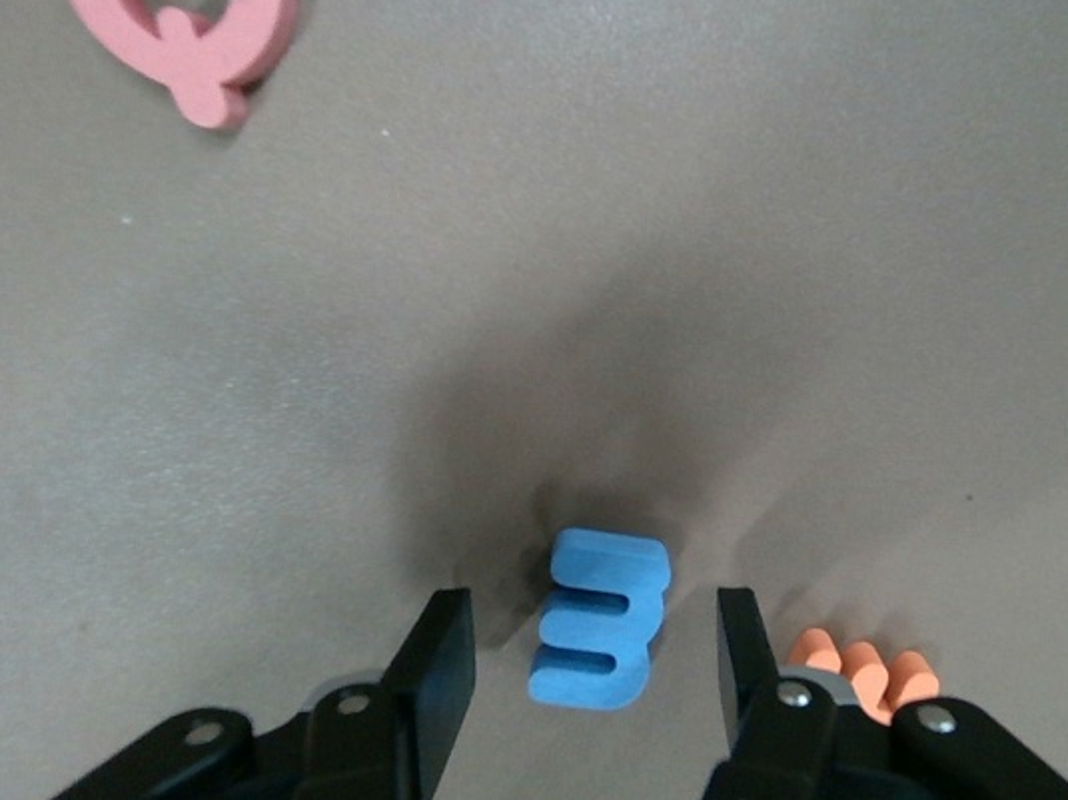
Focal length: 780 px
The width of the blue letter is 1 inch.
In this image, the depth of the blue letter is roughly 6 inches.
